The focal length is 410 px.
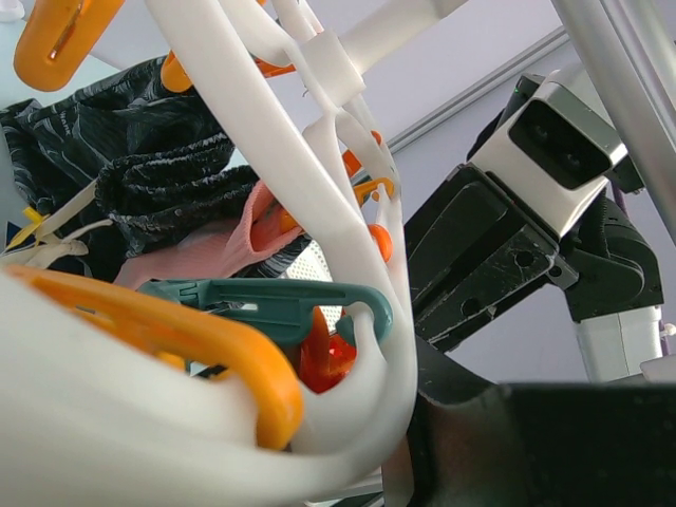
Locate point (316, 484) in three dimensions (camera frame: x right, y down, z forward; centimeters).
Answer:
(-0.4, 3.6, 6.5)

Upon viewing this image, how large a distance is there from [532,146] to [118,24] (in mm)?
650

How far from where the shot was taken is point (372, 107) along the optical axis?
3.097ft

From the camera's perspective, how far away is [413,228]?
217mm

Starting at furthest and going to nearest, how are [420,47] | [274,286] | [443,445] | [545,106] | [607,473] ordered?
[420,47], [545,106], [274,286], [443,445], [607,473]

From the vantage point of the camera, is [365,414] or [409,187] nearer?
[365,414]

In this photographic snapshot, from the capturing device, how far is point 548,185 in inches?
7.74

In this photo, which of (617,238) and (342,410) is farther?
(617,238)

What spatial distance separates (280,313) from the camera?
3.85 inches

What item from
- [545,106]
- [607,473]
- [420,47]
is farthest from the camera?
[420,47]

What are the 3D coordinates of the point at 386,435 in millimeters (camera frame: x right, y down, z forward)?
(8, 31, 71)

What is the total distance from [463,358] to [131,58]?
33.72 inches

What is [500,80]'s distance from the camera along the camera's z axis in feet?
3.15

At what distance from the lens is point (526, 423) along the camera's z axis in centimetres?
3.7

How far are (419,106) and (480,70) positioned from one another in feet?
0.51

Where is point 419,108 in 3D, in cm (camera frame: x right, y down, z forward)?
(18.8, -36.6, 100.0)

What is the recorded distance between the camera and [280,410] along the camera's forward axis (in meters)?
0.06

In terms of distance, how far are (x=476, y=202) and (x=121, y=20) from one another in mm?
638

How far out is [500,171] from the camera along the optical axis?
0.665 ft

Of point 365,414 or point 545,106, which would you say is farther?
point 545,106

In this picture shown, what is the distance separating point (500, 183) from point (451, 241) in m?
0.04

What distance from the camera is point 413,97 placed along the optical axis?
956 millimetres
